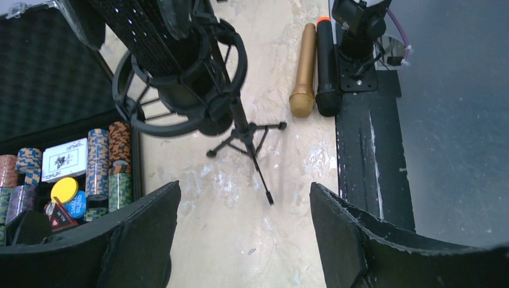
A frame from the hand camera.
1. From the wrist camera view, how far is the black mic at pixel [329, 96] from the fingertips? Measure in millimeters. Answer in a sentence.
Distance is 363 mm.
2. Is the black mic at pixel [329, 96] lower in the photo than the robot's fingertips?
No.
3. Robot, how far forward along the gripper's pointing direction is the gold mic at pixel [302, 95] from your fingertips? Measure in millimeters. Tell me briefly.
Approximately 303 mm.
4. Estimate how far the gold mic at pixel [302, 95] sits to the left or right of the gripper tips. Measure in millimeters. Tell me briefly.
90 mm to the right.
